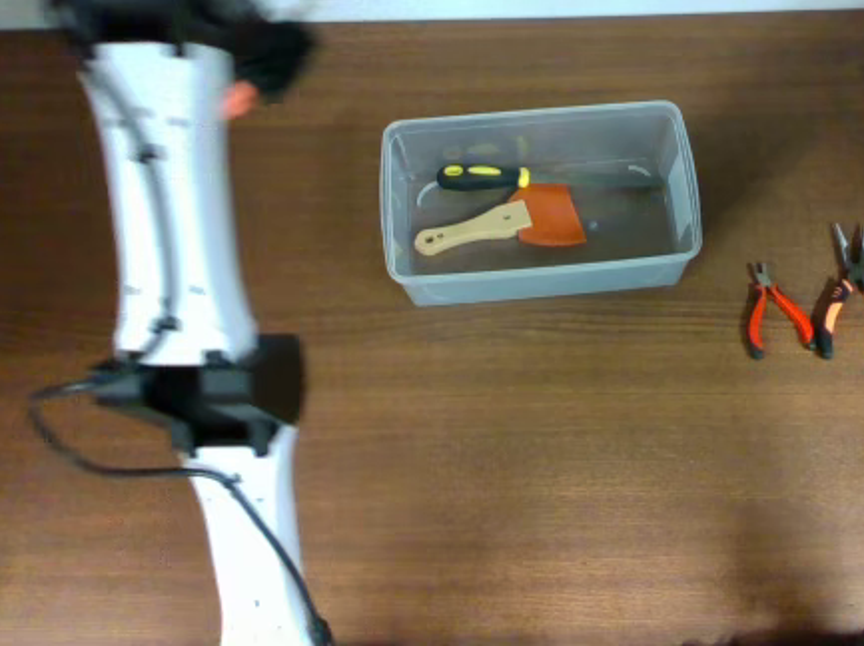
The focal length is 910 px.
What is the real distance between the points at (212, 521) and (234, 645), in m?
0.105
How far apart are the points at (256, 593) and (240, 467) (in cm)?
10.3
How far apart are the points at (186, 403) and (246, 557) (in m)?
0.124
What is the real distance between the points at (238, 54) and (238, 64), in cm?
4.1
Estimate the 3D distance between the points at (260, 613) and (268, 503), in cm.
8.7
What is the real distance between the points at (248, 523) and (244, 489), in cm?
2.8
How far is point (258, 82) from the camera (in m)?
0.673
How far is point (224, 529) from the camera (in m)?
0.621
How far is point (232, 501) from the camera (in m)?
0.613
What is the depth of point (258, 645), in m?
0.656
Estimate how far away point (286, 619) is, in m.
0.657
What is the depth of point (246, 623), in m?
0.650
